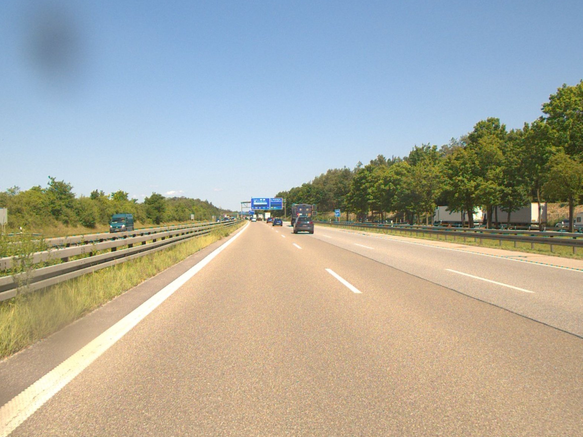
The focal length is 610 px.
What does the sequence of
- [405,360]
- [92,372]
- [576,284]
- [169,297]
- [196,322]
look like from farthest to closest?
[576,284]
[169,297]
[196,322]
[405,360]
[92,372]

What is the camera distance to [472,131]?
70764 mm

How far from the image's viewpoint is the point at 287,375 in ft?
19.3

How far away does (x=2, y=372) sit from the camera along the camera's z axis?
19.4 ft

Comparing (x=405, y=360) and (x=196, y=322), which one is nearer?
(x=405, y=360)

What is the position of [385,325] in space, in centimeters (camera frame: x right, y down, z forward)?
(132, 144, 862)

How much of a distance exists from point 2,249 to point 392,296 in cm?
692

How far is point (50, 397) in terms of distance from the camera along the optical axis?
507 centimetres

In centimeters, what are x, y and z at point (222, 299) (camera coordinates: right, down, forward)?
(-127, 142, 1118)

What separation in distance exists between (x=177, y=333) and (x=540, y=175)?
151 feet

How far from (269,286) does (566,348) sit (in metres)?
7.16

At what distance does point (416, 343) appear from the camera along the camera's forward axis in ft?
24.3

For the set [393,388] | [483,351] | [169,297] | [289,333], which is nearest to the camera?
[393,388]

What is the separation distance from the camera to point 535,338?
7.82m

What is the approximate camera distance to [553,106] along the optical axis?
50450 millimetres

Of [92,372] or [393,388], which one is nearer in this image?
[393,388]

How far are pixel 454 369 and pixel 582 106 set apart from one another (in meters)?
47.7

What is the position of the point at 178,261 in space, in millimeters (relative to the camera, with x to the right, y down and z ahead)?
(-3732, 1366, 20178)

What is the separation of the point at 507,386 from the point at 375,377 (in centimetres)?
118

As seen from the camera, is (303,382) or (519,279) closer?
(303,382)

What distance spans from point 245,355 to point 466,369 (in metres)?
2.30

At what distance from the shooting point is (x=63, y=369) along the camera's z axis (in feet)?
19.6

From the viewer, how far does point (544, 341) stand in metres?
7.60
